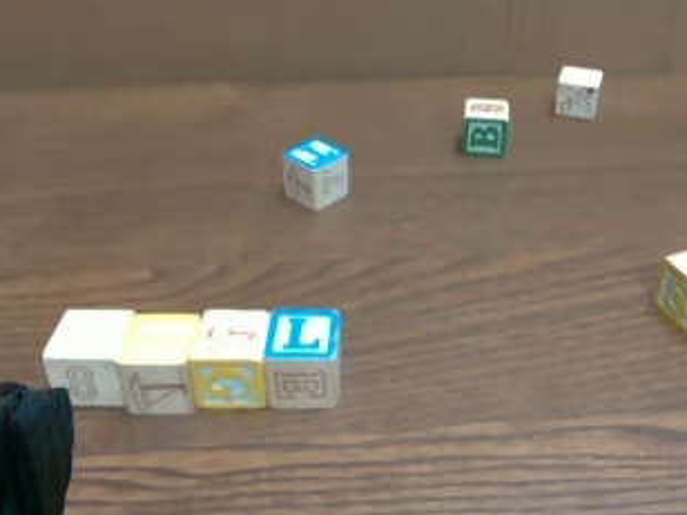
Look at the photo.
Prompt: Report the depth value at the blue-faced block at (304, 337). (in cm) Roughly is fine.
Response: 30 cm

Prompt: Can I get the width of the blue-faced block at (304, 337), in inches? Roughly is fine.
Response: 1 in

